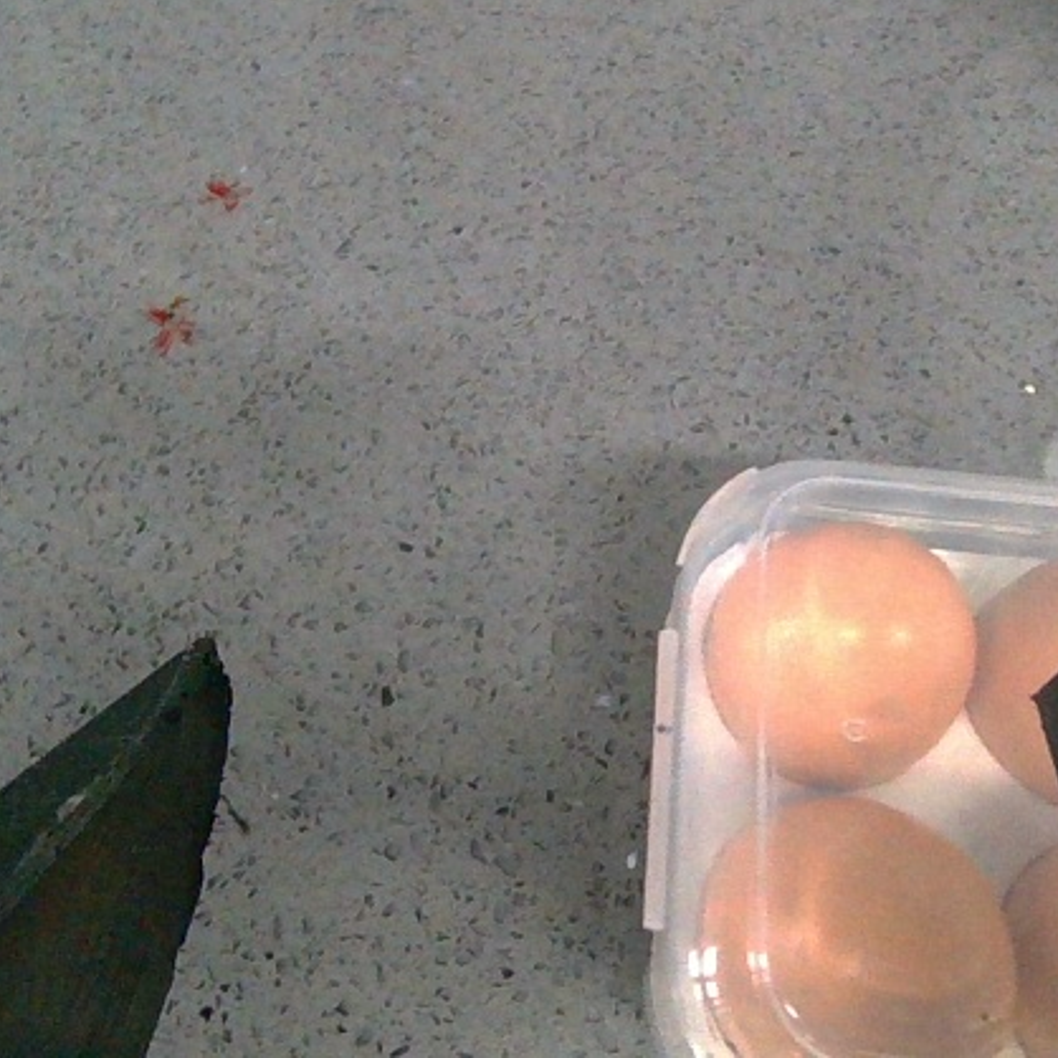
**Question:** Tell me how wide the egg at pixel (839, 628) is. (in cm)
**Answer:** Approx. 3.8 cm.

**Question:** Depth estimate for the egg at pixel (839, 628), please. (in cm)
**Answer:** Approx. 14.5 cm.

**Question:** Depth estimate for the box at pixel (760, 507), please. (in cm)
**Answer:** Approx. 15.7 cm.

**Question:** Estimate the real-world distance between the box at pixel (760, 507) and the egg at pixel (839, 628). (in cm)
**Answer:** Approx. 2.2 cm.

